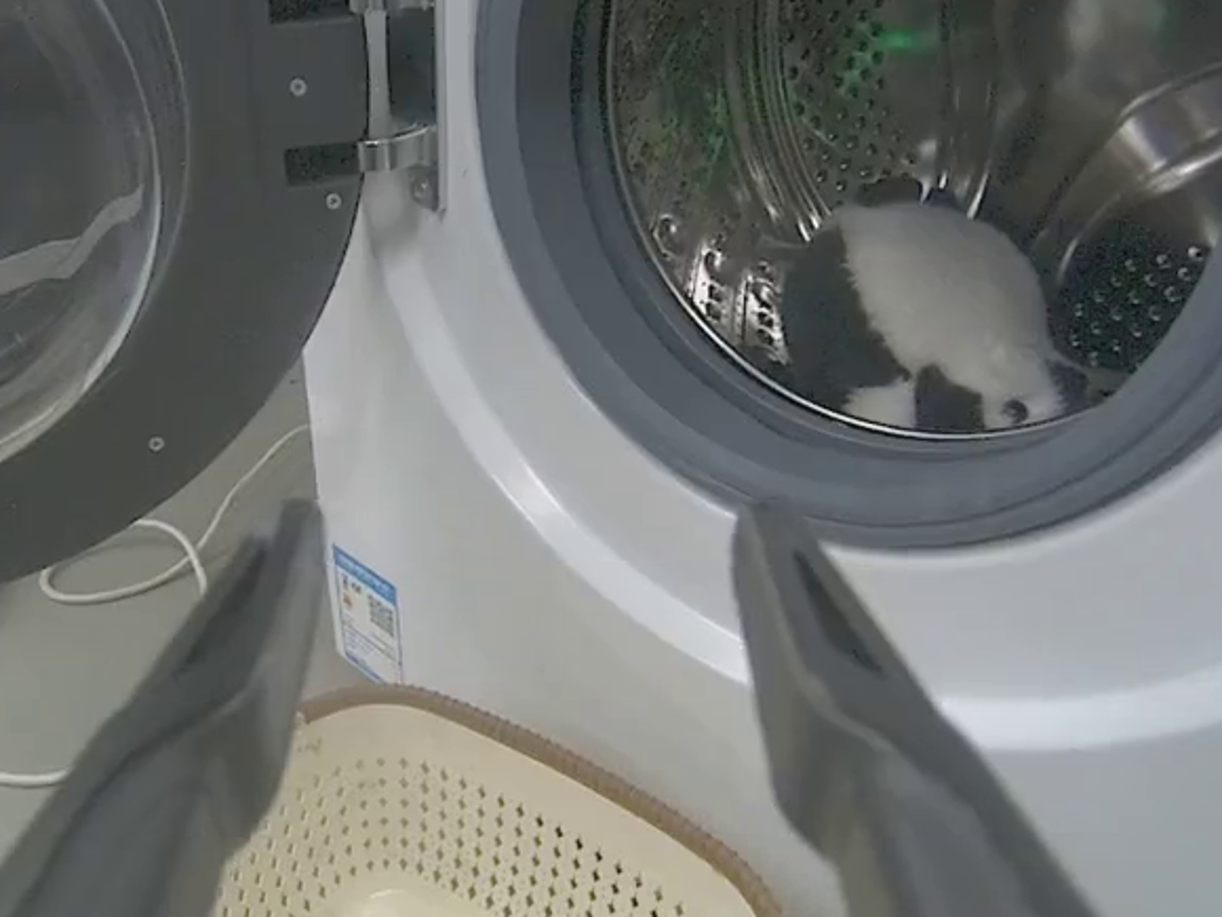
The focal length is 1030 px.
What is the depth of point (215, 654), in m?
0.09
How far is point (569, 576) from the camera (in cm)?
55.5
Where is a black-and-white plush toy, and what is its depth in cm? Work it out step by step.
Pixel: (919, 348)
Opposite edges: (782, 318), (1046, 318)
Apparent size = 1046 - 782 = 264 px
Real size: about 14.9 cm
Distance = focal length * real size / apparent size = 1030 * 14.9 / 264 = 58.1 cm
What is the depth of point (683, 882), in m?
0.53
